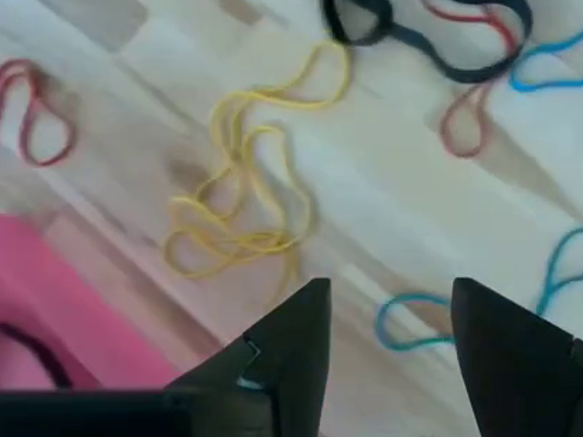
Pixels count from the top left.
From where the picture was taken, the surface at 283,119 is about 29.9 centimetres away.
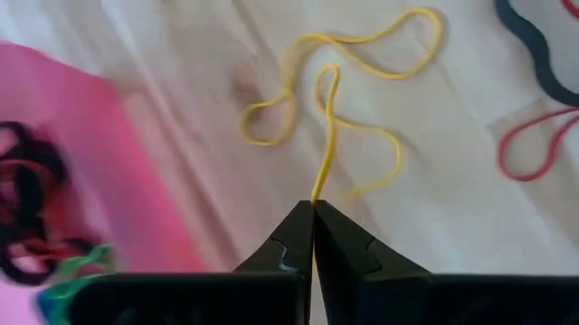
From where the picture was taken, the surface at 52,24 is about 24.5 centimetres away.
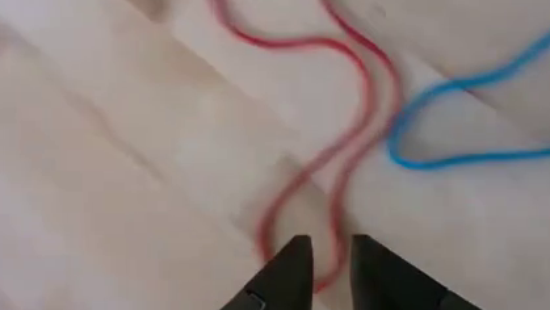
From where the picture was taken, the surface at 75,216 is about 17.1 centimetres away.
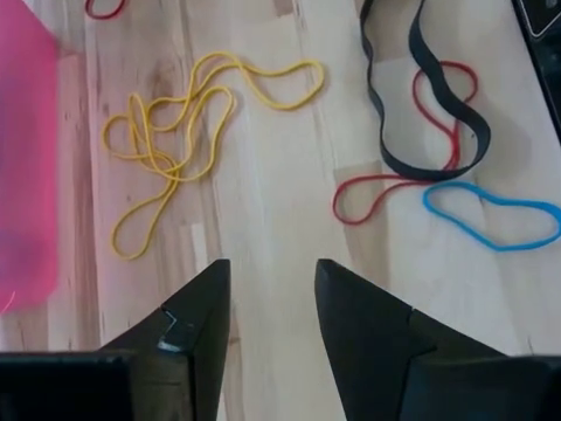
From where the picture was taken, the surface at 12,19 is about 26.4 centimetres away.
